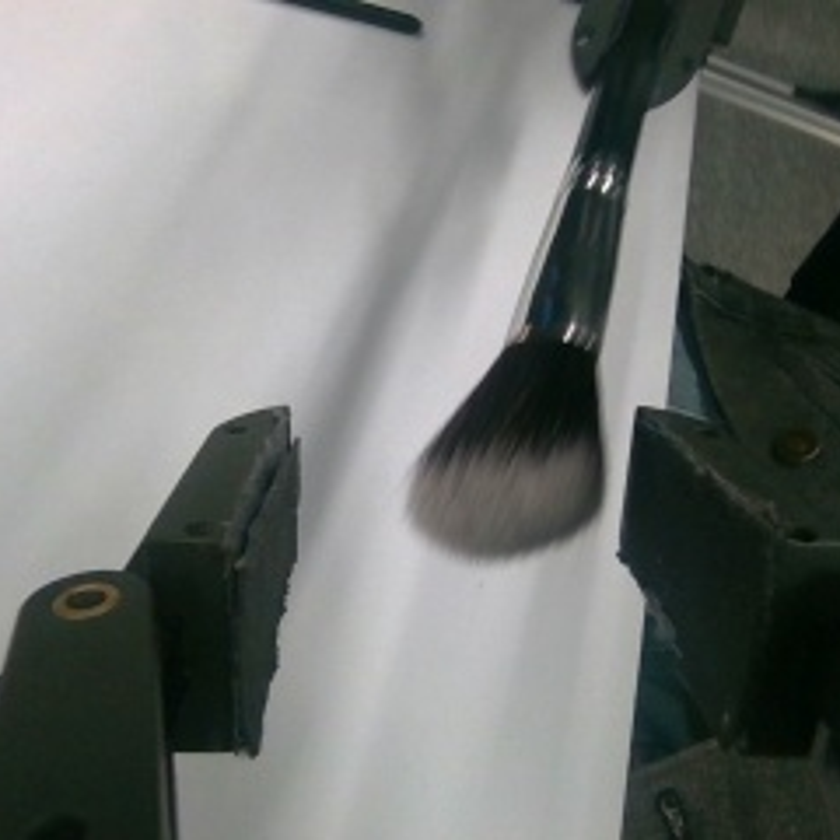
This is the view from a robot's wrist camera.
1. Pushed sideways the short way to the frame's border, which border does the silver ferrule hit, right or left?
right
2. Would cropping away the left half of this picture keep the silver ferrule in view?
yes
